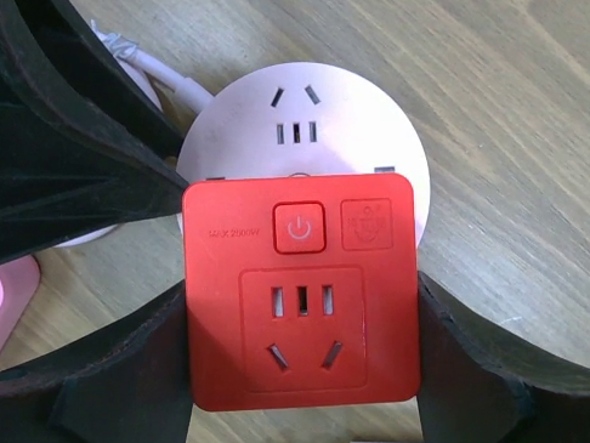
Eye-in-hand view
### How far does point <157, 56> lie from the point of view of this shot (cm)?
About 22.0 cm

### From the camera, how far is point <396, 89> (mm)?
About 208 mm

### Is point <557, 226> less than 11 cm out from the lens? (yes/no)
No

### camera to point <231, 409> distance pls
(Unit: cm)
About 12.2 cm

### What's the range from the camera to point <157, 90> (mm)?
About 219 mm

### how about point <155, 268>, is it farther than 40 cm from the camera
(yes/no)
No

